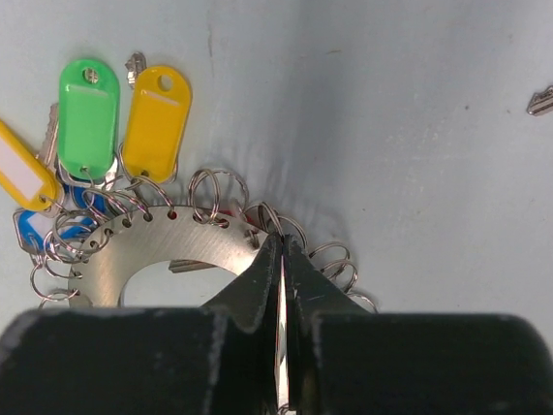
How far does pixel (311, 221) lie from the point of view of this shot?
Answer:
Approximately 162 millimetres
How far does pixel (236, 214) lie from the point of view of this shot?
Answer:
Approximately 162 millimetres
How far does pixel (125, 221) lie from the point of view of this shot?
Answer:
Approximately 171 millimetres
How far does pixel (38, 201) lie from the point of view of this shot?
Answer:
Approximately 172 millimetres
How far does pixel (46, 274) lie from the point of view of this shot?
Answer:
Approximately 197 millimetres
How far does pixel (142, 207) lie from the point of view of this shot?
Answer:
Approximately 164 millimetres
